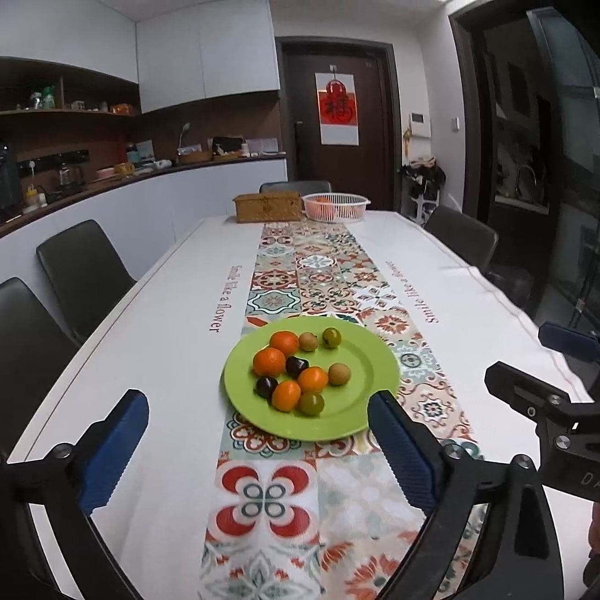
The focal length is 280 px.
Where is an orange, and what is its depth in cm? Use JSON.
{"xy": [285, 396], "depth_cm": 29.0}
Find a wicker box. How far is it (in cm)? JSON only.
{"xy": [265, 207], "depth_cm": 101.8}
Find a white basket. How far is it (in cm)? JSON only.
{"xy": [334, 207], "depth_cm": 94.0}
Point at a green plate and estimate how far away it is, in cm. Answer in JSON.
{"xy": [372, 363], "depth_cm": 34.3}
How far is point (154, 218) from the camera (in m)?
1.701
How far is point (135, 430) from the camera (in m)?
0.098
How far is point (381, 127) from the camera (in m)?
1.882
